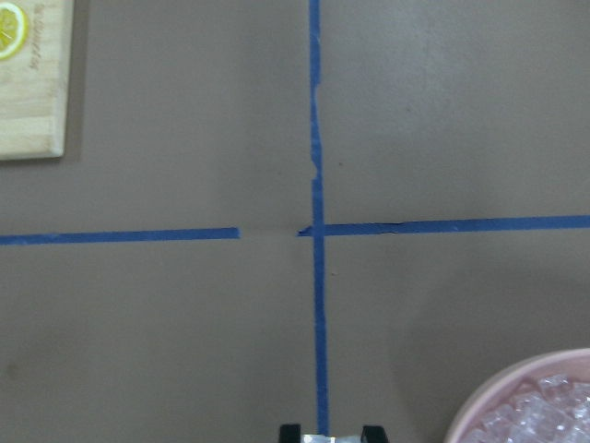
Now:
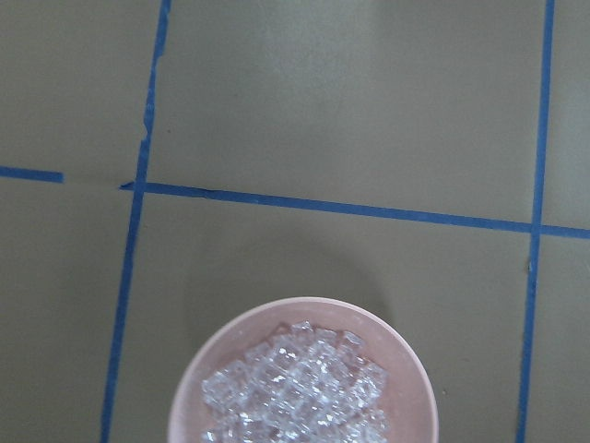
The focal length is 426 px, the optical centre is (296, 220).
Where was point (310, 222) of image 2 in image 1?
[530, 244]
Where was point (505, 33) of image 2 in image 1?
out of view
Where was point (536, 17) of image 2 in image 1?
out of view
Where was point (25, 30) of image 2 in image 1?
[181, 90]
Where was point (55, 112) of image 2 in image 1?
[221, 165]
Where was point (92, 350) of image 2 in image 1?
[295, 420]
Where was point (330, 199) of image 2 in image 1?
[552, 212]
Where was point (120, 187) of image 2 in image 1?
[298, 234]
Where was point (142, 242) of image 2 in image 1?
[330, 292]
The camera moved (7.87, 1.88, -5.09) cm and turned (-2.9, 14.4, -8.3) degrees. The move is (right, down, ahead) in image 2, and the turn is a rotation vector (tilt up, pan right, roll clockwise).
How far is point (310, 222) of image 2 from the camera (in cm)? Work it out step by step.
Match in image 1: (530, 244)
Lens distortion: small
With the camera's turn undone = (530, 244) rotated by (2.9, -14.4, 8.3) degrees = (401, 244)
Disparity in x = 401 - 310 = 91 px
Pixels from centre = 401 - 296 = 105 px
Depth = (focal length × move right - pixels from centre × move ahead) / disparity = (426 × 7.87 - 105 × (-5.09)) / 91 = (3352.62 - (-534.45)) / 91 = 3887.07 / 91 = 42.7 cm
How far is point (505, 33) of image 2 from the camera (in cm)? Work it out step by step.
Match in image 1: out of view, so can't triangulate
Depth by eye ≈ 45.6 cm
